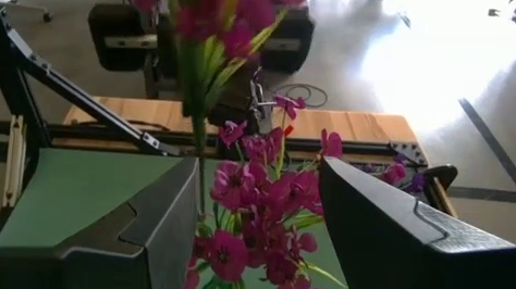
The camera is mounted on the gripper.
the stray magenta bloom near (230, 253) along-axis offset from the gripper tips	9.6 cm
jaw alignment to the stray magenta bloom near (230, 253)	1.4 cm left, 11.8 cm down
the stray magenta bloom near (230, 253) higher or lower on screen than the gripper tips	lower
